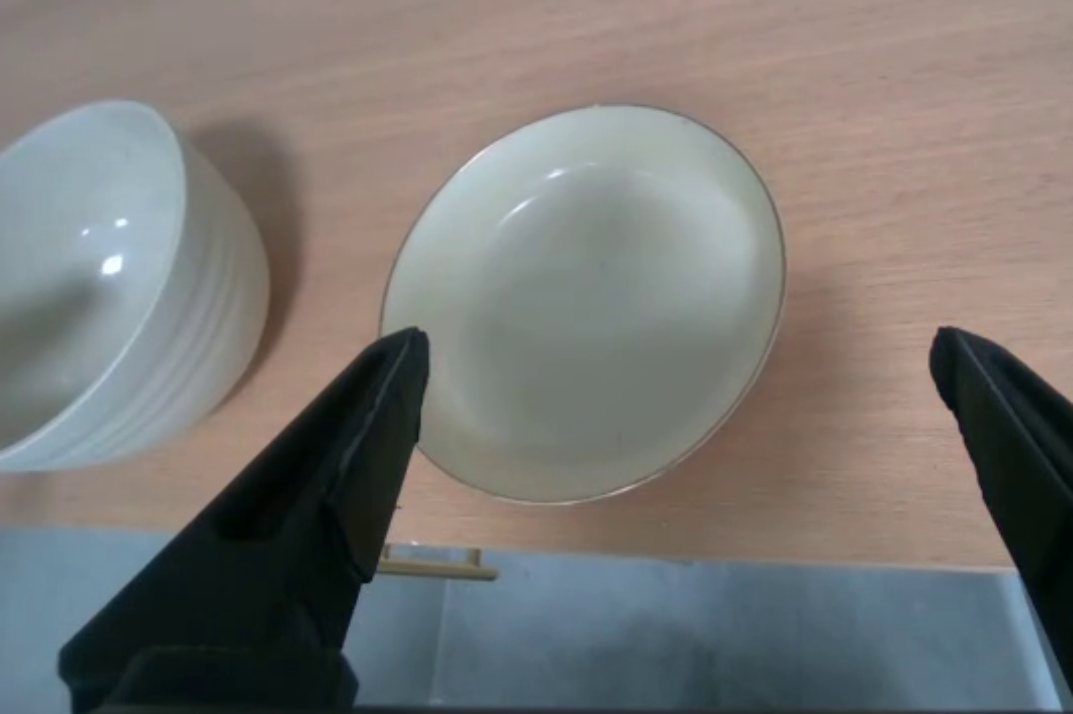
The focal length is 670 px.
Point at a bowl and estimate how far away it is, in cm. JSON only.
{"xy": [105, 282], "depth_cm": 30.4}
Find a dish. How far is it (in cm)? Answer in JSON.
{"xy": [580, 298], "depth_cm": 26.4}
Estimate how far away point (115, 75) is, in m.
0.441
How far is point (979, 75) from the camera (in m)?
0.254
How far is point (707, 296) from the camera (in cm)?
24.9
